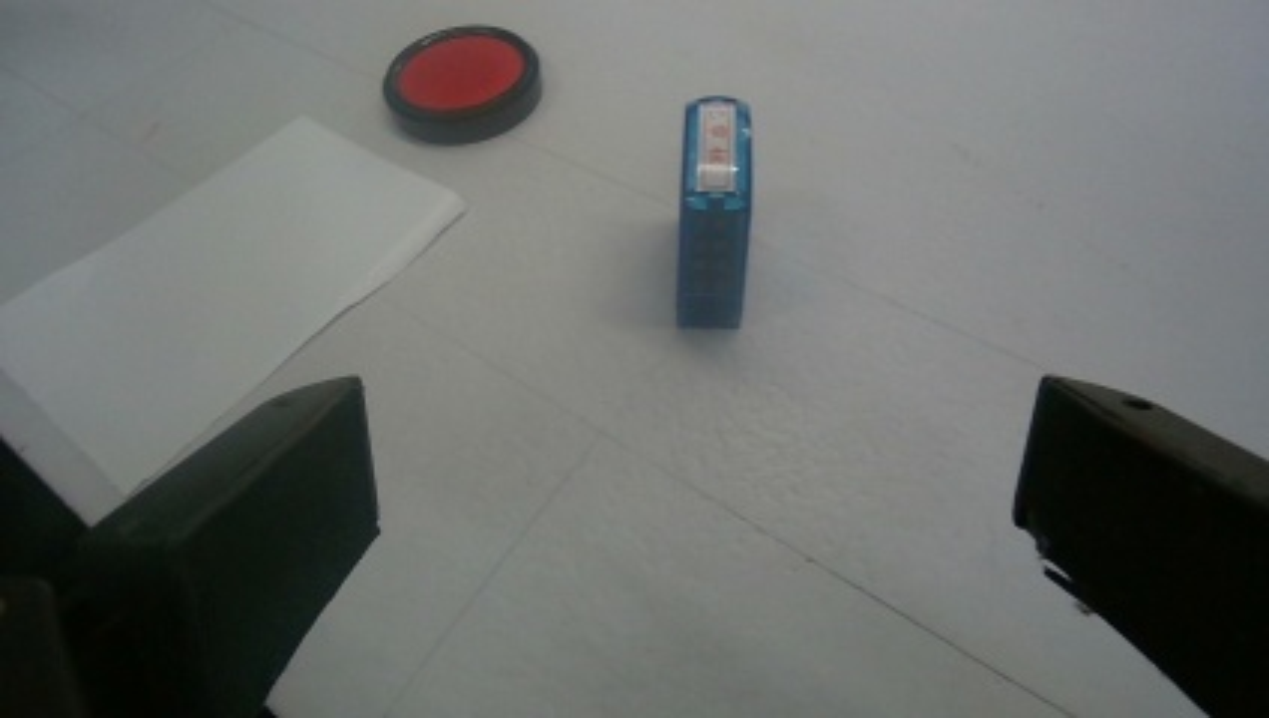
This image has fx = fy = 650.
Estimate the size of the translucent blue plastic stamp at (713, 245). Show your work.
Physical size ≈ 7.0 cm
Endpoints: (710, 328), (720, 98)
Apparent size = sqrt((720 - 710)^2 + (328 - 98)^2) = 230 px
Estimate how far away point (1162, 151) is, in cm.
24.6
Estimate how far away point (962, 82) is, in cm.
27.5
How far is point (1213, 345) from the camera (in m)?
0.199
